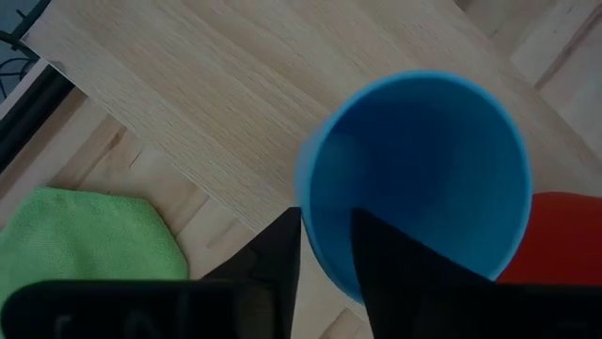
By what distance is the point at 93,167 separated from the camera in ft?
1.048

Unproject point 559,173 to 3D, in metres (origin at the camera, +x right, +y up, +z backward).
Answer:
(0.170, -0.001, -0.200)

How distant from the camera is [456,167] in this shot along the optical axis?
0.412 feet

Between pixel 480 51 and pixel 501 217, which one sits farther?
pixel 480 51

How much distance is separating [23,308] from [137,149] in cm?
32.3

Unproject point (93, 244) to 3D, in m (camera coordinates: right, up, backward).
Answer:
(-0.222, -0.076, -0.319)

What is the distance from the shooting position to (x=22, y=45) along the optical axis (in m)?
0.173

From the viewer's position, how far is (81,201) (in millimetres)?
308

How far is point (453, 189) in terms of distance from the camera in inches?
5.04

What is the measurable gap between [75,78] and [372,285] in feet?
0.649

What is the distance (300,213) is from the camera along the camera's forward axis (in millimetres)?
99

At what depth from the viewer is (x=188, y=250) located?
33.6cm

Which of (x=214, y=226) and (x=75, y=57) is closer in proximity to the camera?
(x=75, y=57)

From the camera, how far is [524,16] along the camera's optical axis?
34.3 centimetres

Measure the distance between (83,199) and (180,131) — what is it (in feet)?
0.654

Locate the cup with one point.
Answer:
(419, 169)

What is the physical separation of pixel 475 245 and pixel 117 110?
0.199 meters

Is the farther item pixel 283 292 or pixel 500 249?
pixel 500 249
